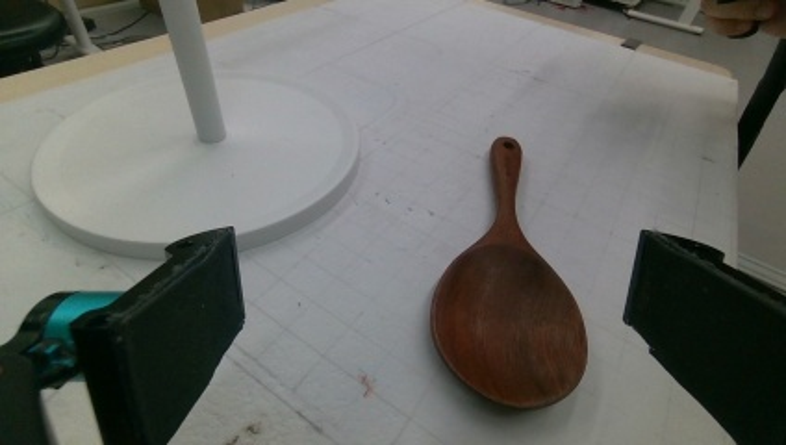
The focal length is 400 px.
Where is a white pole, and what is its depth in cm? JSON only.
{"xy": [212, 132], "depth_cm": 27.4}
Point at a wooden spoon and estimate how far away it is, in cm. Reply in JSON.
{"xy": [508, 334], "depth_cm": 19.1}
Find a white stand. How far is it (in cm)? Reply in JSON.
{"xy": [139, 184], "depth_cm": 24.2}
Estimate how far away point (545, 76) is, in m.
0.439
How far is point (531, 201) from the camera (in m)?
0.282
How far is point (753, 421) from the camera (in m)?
0.064
